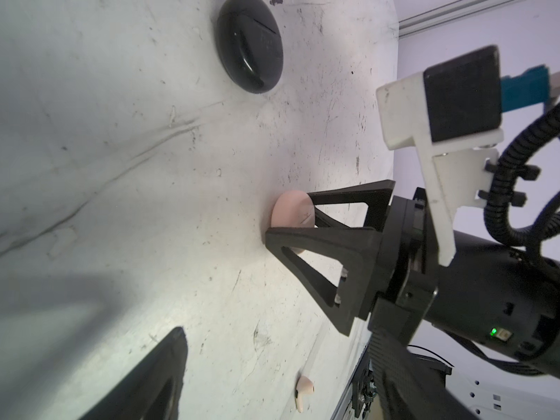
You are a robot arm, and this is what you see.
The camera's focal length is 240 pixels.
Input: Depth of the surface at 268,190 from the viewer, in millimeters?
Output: 183 millimeters
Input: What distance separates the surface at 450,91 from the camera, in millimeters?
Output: 98 millimeters
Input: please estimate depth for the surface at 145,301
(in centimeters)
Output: 11.0 centimeters
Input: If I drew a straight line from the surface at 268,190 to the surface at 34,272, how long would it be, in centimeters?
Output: 13.1 centimeters
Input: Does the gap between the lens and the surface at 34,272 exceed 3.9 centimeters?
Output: yes
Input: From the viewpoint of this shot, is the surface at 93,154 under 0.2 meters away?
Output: yes
